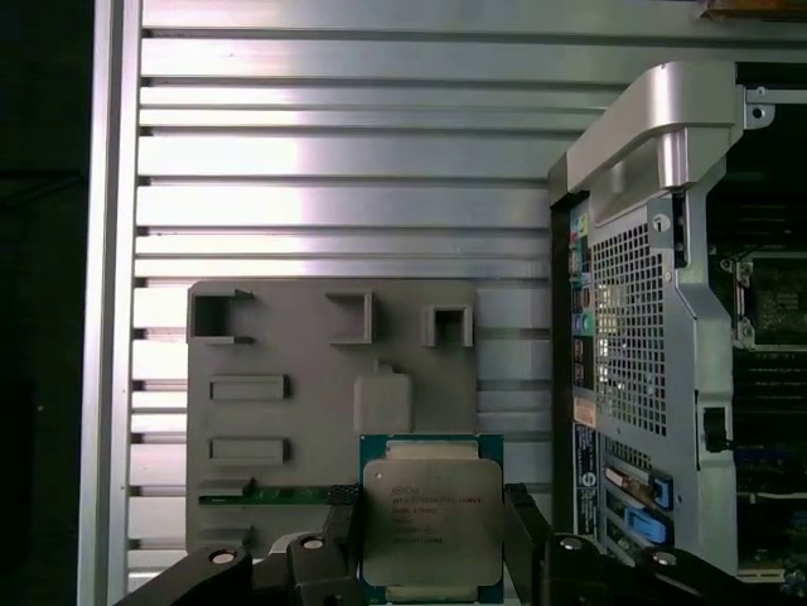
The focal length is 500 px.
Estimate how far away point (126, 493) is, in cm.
37.9
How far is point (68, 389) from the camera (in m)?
1.206
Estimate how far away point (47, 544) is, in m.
1.185
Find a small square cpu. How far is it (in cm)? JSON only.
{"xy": [433, 505], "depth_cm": 15.0}
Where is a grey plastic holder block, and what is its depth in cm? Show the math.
Pixel: (325, 362)
Edge pixels: (188, 415), (476, 415)
Span in pixels = 476 − 188 = 288 px
Actual span ≈ 21.7 cm
Distance = focal length × actual span / span in pixels = 500 × 21.7 / 288 = 37.7 cm
